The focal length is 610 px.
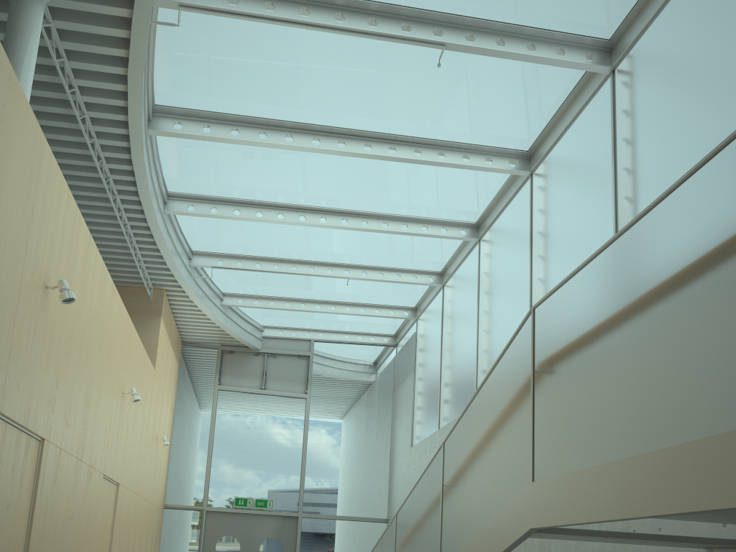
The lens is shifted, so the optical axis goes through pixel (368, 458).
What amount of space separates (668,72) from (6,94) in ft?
16.1

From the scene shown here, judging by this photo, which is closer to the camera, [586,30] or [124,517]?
[586,30]

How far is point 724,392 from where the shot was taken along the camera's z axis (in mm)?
1989

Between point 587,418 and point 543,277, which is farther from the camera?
point 543,277

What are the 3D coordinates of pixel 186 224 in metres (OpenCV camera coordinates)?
(-2.69, -3.47, 9.06)

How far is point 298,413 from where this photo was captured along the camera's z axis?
13.4m

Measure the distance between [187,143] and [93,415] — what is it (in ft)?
11.2

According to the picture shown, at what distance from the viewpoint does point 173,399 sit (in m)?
12.5

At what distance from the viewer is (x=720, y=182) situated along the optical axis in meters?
2.09

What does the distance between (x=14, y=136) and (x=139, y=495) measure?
250 inches

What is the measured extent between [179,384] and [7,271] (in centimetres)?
916

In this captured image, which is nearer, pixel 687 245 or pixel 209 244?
pixel 687 245

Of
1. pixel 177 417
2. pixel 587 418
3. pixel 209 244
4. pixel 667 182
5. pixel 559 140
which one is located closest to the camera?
pixel 587 418

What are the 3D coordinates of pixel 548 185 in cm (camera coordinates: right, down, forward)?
(207, -313, 699)

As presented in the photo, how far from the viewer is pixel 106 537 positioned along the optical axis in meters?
7.61

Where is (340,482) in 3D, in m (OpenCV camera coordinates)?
(-0.61, 0.52, 13.35)

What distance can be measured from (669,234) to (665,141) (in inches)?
133

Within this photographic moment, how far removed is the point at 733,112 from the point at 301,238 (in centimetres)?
644

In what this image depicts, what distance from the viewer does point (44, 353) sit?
4810mm

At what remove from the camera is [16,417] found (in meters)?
4.35

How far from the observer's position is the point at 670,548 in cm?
443

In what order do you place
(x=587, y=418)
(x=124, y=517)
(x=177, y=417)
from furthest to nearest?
(x=177, y=417), (x=124, y=517), (x=587, y=418)

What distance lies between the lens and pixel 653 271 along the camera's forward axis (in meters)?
2.41
